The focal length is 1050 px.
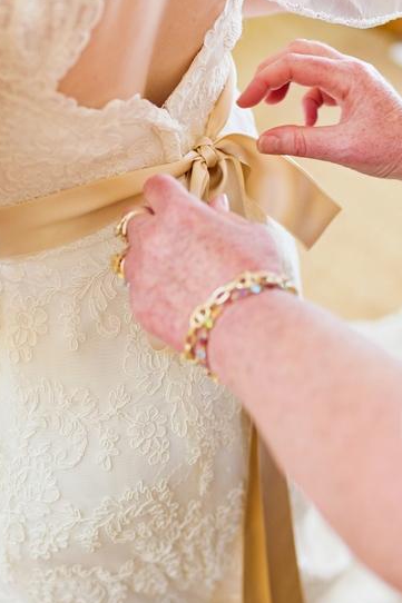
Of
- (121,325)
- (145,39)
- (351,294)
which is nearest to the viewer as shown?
(145,39)

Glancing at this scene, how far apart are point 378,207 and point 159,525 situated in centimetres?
163

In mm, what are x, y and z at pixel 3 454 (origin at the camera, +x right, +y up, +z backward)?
(-199, -155, -1073)

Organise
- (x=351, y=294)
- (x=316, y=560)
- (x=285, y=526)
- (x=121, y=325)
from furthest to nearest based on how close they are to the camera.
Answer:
(x=351, y=294) → (x=316, y=560) → (x=285, y=526) → (x=121, y=325)

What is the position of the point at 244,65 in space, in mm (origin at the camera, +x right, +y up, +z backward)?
(127, 690, -3071)

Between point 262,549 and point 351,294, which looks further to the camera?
point 351,294

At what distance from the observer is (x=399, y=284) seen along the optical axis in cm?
238

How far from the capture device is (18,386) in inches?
41.3

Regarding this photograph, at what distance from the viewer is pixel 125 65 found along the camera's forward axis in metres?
0.87

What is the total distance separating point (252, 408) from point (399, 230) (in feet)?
6.02

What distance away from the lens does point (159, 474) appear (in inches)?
42.1

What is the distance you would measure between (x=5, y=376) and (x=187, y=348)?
0.29 metres

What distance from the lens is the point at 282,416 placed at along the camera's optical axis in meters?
0.73

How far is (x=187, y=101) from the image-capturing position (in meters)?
1.02

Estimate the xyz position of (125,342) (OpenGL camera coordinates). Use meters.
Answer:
(-0.07, -0.04, -1.04)

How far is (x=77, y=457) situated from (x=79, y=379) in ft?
0.26

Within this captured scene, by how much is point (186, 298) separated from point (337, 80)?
44 centimetres

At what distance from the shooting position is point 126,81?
89 cm

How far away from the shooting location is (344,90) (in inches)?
45.9

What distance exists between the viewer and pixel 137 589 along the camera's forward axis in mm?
1161

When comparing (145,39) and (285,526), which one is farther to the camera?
(285,526)

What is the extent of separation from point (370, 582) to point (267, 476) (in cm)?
60
